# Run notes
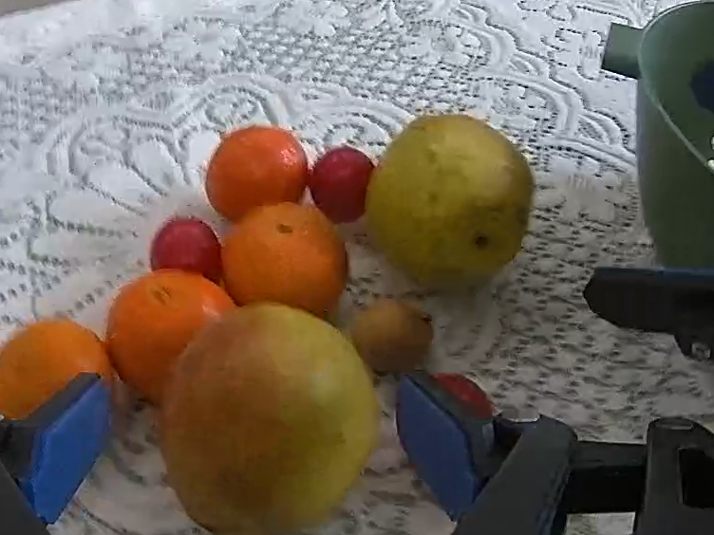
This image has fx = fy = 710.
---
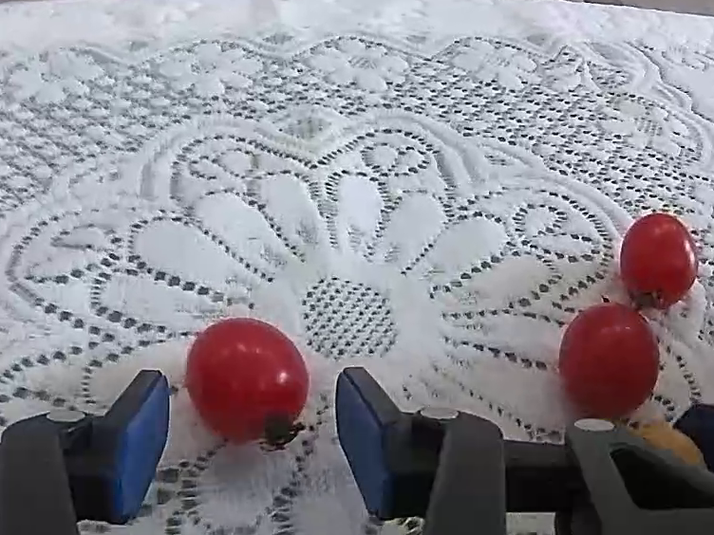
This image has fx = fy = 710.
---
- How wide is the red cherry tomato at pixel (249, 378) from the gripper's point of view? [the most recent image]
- 1.2 inches
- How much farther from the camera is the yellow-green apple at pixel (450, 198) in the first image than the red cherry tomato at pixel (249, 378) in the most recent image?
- 2.8 inches
